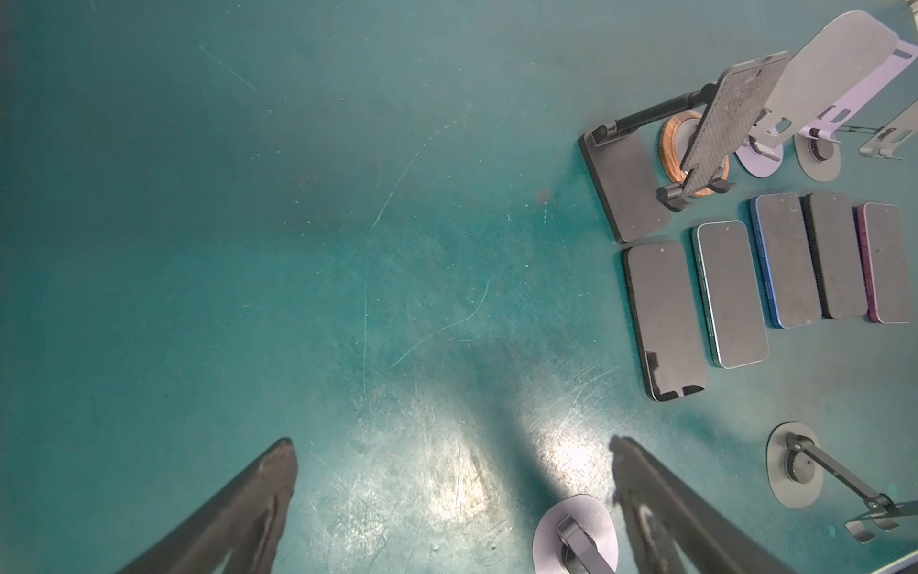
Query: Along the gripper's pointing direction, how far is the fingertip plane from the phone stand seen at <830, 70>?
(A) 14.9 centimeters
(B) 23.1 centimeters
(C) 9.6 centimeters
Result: B
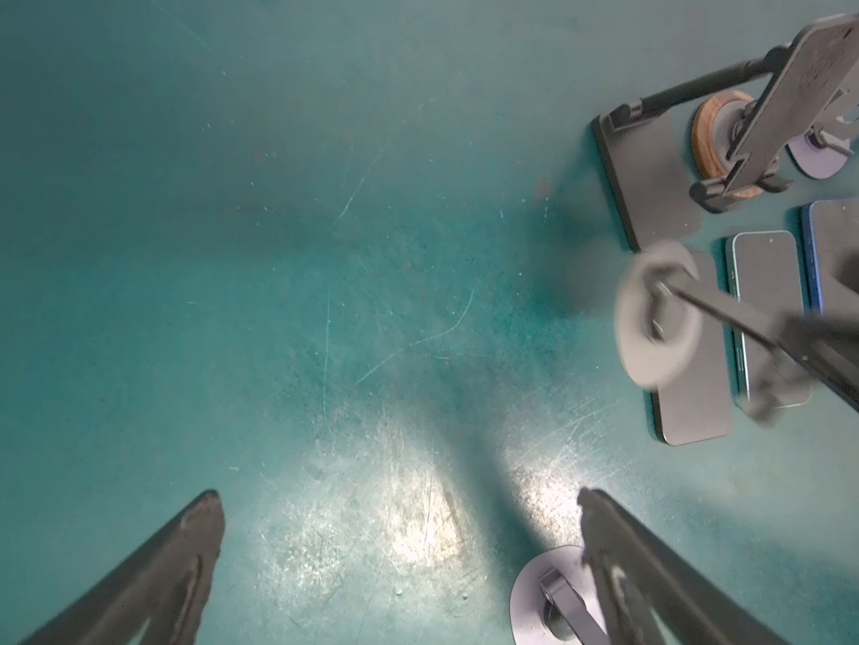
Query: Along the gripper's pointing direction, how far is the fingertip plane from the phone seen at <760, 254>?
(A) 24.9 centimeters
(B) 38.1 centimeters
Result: A
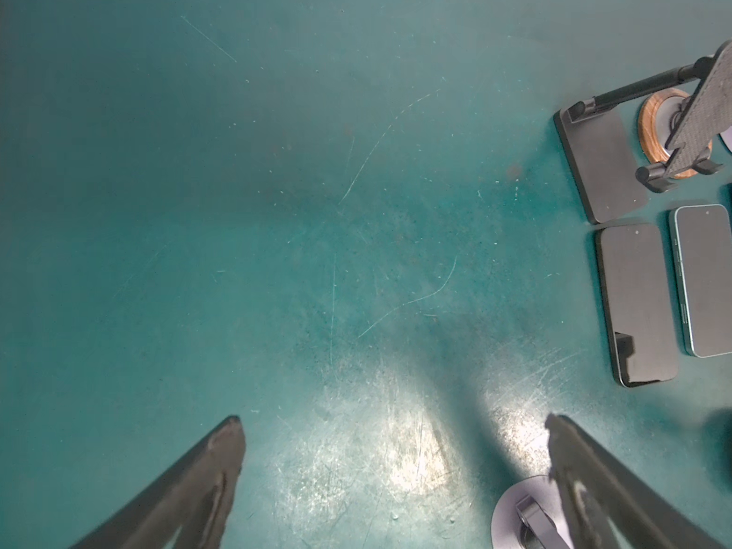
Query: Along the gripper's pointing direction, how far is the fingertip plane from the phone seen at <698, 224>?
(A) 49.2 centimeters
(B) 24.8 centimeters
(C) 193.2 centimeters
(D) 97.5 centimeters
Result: B
